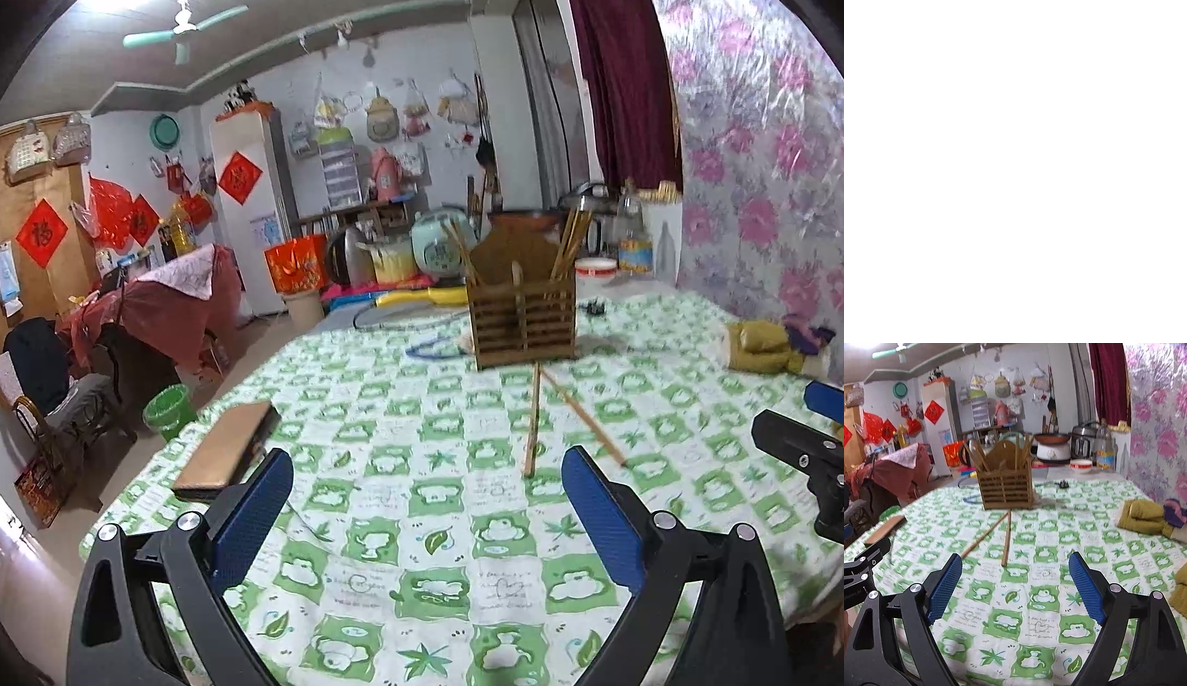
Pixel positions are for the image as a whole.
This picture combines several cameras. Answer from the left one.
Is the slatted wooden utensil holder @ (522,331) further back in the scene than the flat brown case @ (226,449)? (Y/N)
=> Y.
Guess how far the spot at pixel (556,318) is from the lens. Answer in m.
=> 0.422
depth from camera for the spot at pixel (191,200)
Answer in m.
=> 2.227
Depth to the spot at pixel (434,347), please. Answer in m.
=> 0.551
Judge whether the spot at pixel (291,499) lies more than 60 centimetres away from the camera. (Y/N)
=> N.
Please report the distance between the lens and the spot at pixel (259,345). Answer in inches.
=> 84.2
